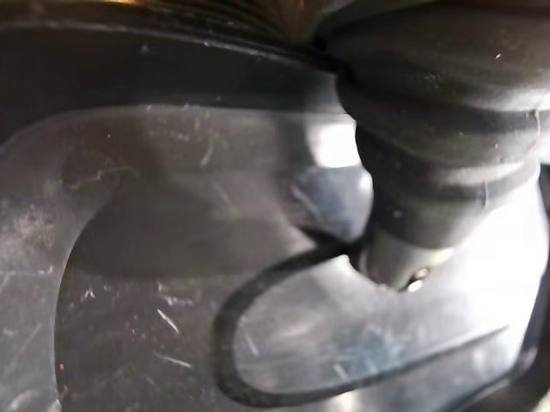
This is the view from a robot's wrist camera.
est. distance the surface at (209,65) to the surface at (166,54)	1.2 centimetres
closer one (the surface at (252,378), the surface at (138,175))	the surface at (138,175)
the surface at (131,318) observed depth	9.6 centimetres
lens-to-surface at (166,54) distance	7.2 centimetres
